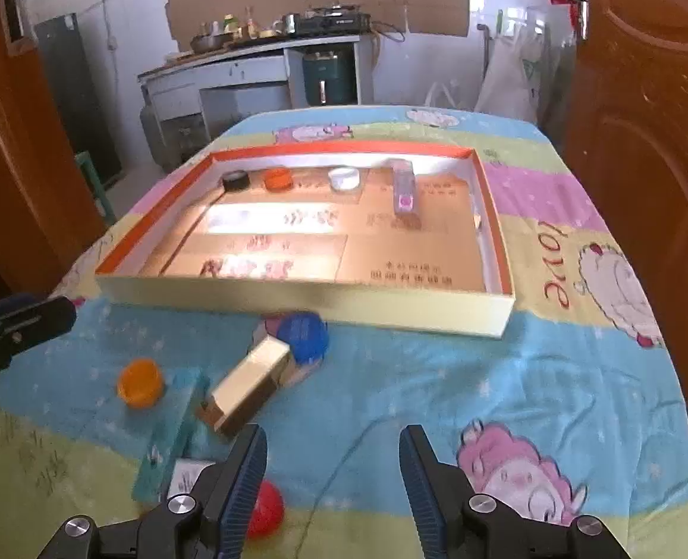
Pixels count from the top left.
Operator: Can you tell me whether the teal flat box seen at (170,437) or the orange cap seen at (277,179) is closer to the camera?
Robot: teal flat box
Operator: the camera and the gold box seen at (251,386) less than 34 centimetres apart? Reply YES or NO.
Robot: YES
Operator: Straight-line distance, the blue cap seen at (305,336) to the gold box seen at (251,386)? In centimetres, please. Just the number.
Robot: 4.2
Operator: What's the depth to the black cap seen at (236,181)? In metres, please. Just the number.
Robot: 0.380
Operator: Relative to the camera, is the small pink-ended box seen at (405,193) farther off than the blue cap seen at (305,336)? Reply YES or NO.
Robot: YES
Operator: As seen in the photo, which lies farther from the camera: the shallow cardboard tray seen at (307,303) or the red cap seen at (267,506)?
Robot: shallow cardboard tray
